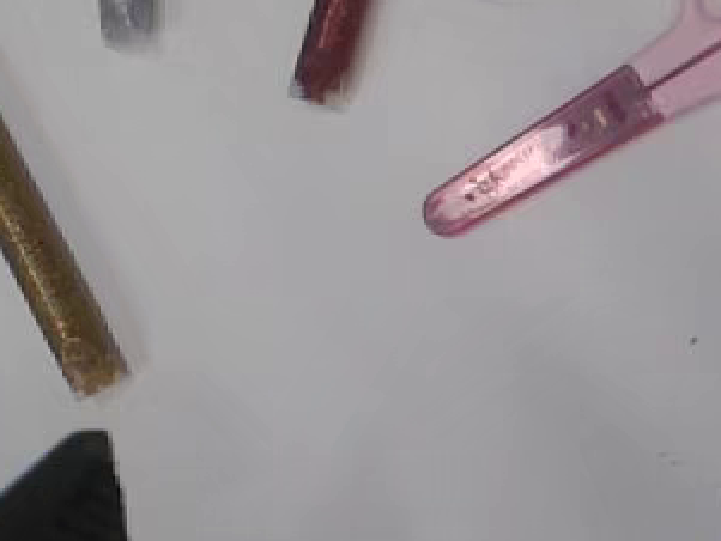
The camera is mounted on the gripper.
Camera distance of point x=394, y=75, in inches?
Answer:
around 12.9 inches
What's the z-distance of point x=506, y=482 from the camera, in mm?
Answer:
around 320 millimeters
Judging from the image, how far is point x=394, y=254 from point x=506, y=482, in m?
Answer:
around 0.069 meters
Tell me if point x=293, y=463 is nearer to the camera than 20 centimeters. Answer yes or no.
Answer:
no
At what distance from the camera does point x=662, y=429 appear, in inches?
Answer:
around 12.2 inches
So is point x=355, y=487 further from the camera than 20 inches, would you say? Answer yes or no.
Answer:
no
